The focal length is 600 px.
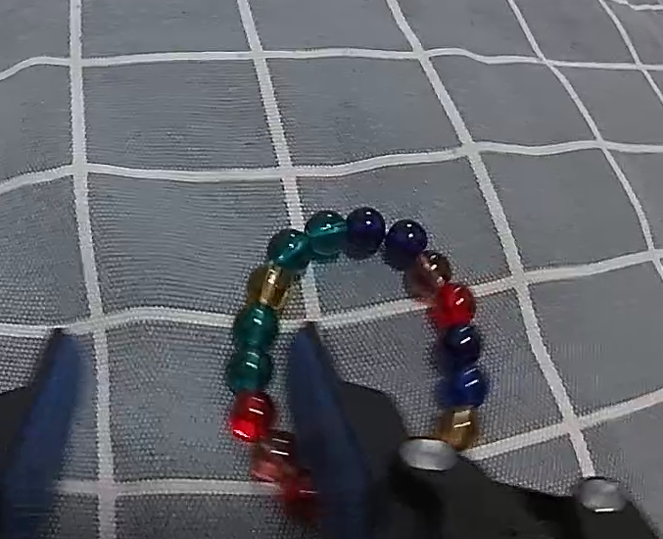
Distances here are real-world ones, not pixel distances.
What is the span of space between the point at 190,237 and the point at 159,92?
4.3cm

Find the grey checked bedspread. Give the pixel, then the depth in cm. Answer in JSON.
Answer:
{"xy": [87, 30], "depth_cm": 14.9}

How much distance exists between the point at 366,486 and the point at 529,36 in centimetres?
16.3

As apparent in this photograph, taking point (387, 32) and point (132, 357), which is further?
point (387, 32)

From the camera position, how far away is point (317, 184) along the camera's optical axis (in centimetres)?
14.1

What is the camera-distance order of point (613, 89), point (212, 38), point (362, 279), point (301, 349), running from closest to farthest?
1. point (301, 349)
2. point (362, 279)
3. point (212, 38)
4. point (613, 89)

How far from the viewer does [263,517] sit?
10.3 centimetres

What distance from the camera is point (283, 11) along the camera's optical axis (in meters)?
0.167

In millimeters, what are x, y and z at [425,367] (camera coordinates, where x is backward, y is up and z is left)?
(-124, -20, -20)

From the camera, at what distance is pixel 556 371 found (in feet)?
0.417

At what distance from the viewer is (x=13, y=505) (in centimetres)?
6.8

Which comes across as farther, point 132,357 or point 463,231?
point 463,231

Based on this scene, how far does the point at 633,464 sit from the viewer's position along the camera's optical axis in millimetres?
119

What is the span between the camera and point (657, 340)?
137 mm

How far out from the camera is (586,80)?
0.601 feet

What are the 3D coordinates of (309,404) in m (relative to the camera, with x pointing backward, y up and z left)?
(-0.101, -0.023, 0.003)

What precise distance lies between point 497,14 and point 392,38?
0.155 feet

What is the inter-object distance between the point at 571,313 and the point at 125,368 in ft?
0.328
